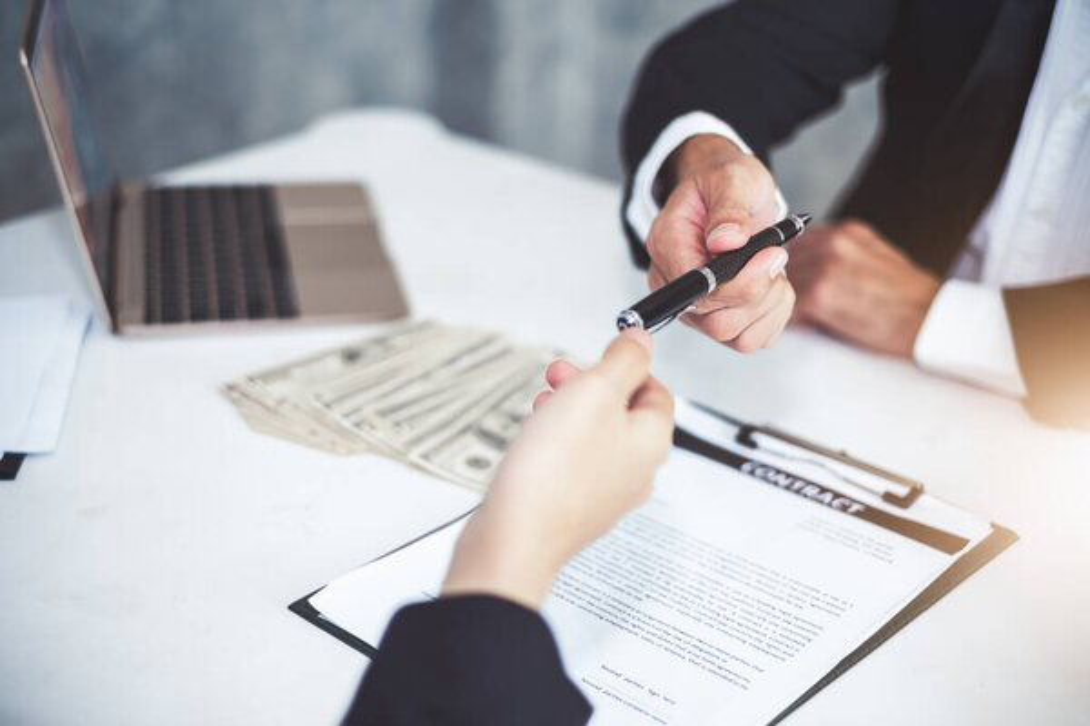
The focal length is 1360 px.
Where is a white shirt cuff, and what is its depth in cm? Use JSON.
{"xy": [660, 156], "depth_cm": 96.8}
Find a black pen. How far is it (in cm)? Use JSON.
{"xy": [705, 278], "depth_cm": 73.4}
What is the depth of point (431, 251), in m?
1.082
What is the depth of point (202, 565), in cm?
72.5
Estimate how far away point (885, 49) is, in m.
1.158
